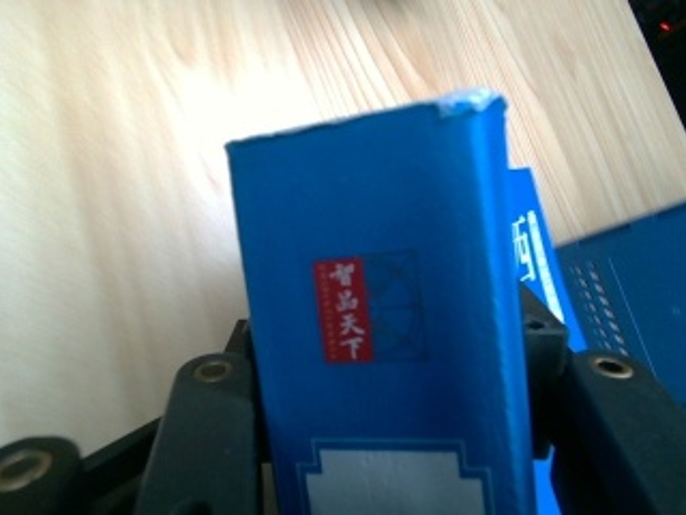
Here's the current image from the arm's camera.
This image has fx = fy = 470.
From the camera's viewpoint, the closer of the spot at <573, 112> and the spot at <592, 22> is the spot at <573, 112>.
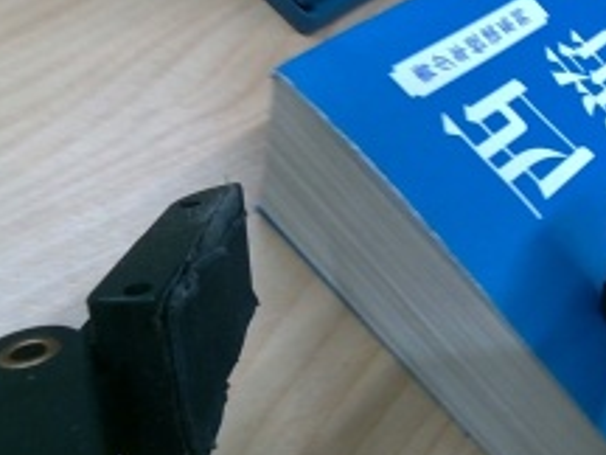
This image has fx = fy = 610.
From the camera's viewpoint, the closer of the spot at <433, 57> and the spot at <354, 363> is the spot at <433, 57>.
